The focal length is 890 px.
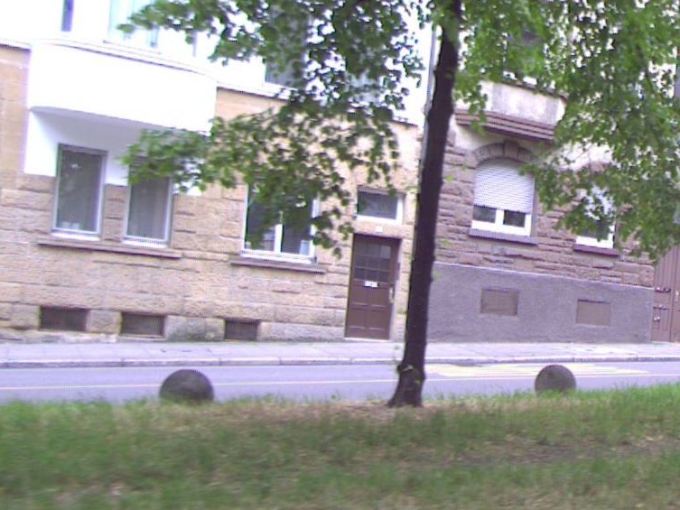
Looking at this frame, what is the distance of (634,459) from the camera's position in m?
5.51

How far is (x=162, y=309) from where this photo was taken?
17.8 m

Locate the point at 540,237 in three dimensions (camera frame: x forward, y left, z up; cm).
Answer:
(2018, -461, 41)

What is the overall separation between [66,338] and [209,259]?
2.89m

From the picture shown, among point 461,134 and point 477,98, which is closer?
point 477,98

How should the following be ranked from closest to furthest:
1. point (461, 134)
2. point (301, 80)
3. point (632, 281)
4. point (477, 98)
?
point (301, 80) → point (477, 98) → point (461, 134) → point (632, 281)

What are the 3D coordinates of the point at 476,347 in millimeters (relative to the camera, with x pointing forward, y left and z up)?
(16996, -2617, -1710)

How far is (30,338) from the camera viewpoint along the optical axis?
54.2 ft

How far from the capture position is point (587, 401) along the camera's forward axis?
7.91 metres

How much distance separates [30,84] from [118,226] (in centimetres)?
274

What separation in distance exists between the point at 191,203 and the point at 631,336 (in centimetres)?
1036

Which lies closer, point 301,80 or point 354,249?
point 301,80

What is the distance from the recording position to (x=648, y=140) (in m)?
6.69

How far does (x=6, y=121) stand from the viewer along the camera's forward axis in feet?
55.8

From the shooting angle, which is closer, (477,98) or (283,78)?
(283,78)

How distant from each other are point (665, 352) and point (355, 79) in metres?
13.5

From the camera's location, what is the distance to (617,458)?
17.7ft

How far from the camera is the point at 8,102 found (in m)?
17.0

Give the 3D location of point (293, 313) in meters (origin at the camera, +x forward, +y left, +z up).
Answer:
(18.48, 0.87, -1.15)

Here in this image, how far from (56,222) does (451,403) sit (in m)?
11.5

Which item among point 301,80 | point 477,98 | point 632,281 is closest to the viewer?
point 301,80

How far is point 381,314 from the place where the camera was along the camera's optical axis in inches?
758

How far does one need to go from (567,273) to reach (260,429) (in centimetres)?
1500
